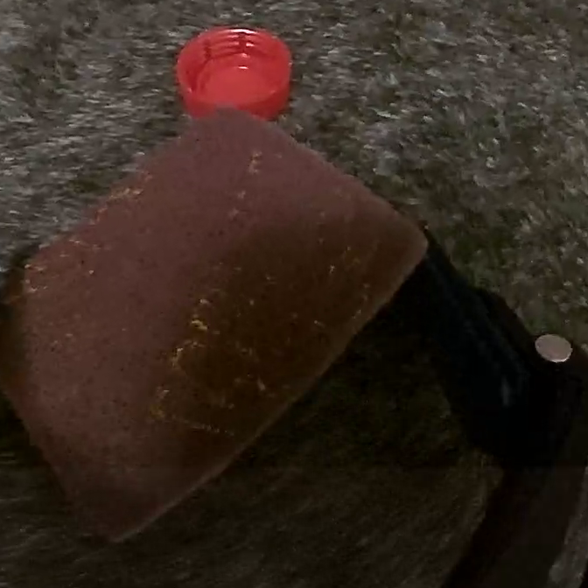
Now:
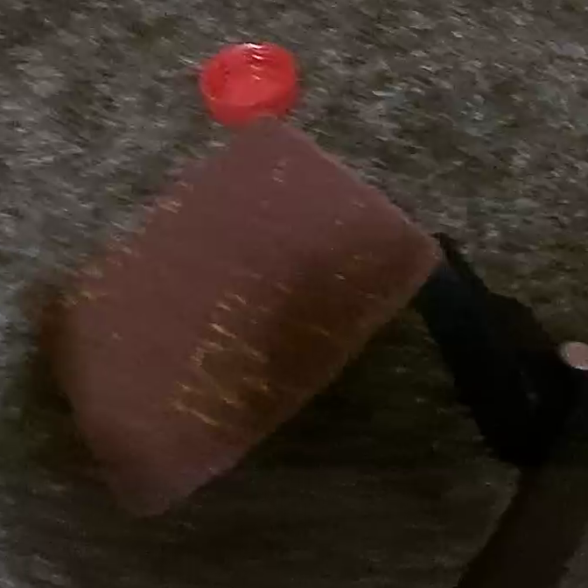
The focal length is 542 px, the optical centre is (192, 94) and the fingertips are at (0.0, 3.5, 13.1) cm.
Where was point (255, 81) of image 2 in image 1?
[242, 74]
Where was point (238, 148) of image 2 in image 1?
[208, 143]
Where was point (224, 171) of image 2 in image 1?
[190, 168]
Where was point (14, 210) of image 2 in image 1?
out of view
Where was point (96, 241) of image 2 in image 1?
[29, 234]
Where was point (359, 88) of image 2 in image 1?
[361, 103]
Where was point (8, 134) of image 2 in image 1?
out of view
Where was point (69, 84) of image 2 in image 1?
[33, 40]
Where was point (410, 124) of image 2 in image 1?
[412, 160]
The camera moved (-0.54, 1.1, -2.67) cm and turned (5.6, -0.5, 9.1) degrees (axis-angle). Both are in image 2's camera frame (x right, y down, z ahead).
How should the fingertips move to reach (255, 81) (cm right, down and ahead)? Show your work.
Same point in image 1: (242, 74)
Lens distortion: small
With the camera's turn undone = (242, 74) rotated by (-5.6, 0.5, -9.1) degrees = (247, 119)
Disparity in y = 119 - 81 = 38 px
Pixels from centre = 119 - 94 = 25 px
Depth = (focal length * move down - pixels from centre * move ahead) / disparity = (542 * 1.1 - 25 * (-2.67)) / 38 = (596.2 - (-66.75)) / 38 = 662.95 / 38 = 17.4 cm
Right of the camera = (x - centre x) * depth / focal length = (255 - 192) * 17.4 / 542 = 2.0 cm
Down from the camera = (y - centre y) * depth / focal length = (81 - 94) * 17.4 / 542 = -0.4 cm
Offset = (right, down, depth) - fingertips = (2.0, -0.4, 17.4) - (0.0, 3.5, 13.1) = (2.0, -3.9, 4.3) cm
If I closed now, would that point be between the fingertips? no
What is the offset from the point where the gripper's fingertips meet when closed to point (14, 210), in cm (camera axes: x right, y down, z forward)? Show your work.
Same point in image 1: out of view, so can't triangulate
Depth ~ 16.3 cm
Right of the camera ~ -5.6 cm
Down from the camera ~ 3.7 cm
Offset = (right, down, depth) - fingertips = (-5.6, 3.7, 16.3) - (0.0, 3.5, 13.1) = (-5.6, 0.2, 3.2) cm
If I closed now, would that point be between the fingertips? no
